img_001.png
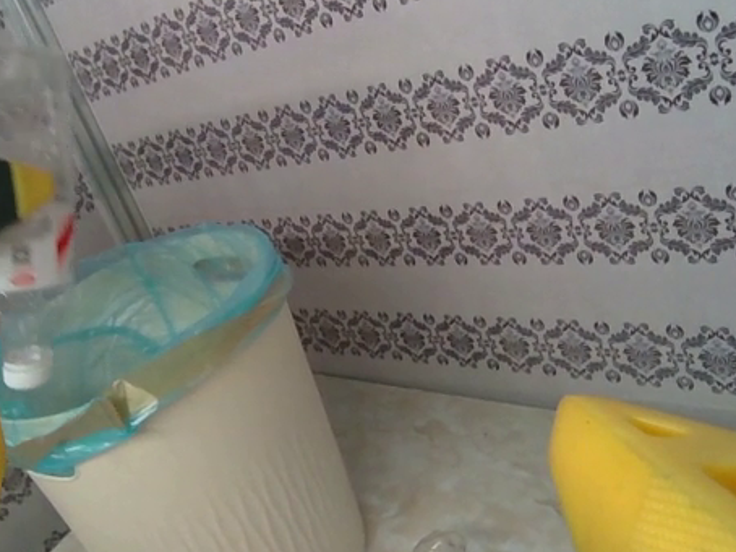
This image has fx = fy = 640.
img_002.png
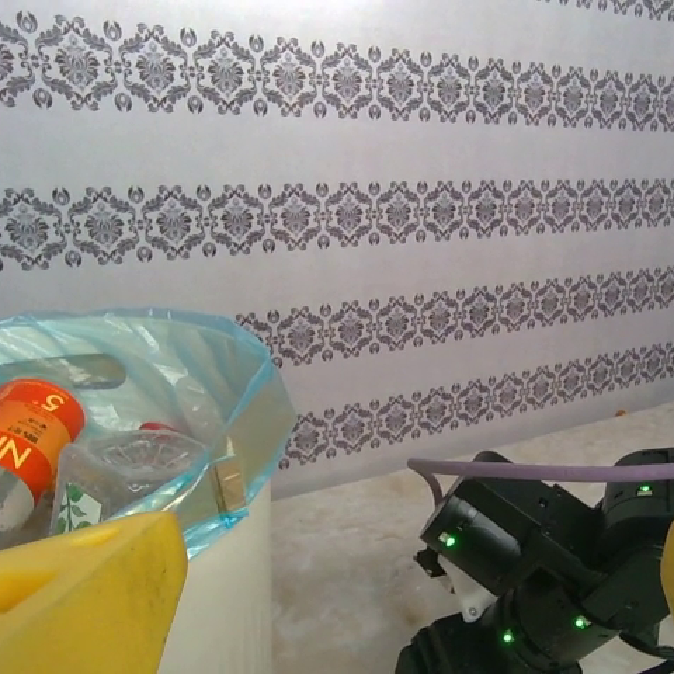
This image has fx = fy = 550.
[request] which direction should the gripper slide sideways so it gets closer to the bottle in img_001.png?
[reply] left
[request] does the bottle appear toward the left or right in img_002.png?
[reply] left
